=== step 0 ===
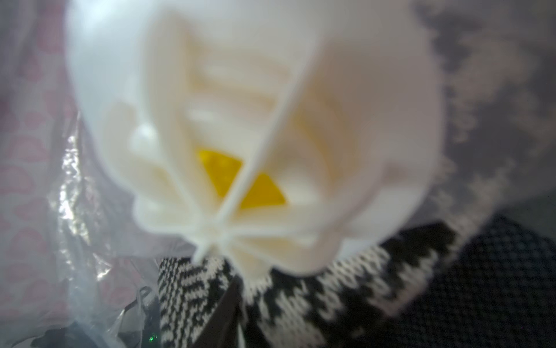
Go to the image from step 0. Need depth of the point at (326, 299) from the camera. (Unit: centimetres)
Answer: ~6.1 centimeters
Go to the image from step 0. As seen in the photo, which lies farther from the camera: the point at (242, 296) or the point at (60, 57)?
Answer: the point at (60, 57)
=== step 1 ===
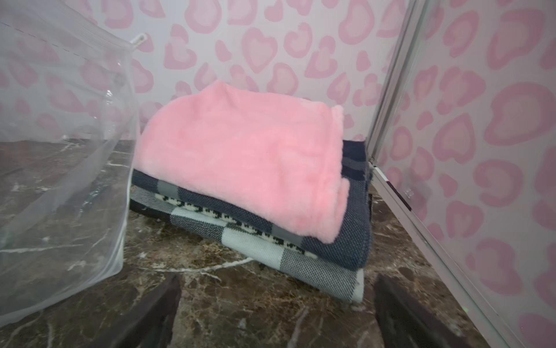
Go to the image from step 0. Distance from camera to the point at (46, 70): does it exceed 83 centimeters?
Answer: no
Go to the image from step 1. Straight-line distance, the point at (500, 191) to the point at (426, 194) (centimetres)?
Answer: ~11.3 centimeters
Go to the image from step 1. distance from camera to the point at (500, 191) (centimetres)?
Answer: ~25.7 centimeters
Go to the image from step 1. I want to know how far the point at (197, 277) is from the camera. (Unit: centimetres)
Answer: ~21.2 centimeters
